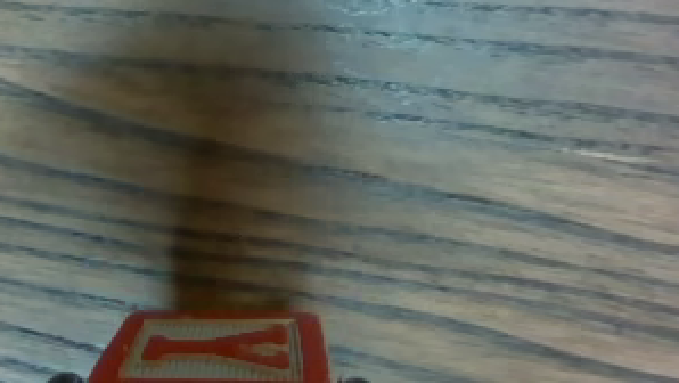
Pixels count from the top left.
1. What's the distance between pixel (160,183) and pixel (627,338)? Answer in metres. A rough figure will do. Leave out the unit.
0.08
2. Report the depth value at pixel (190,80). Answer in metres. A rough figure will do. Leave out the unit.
0.12
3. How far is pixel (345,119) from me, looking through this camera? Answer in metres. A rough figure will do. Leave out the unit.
0.13
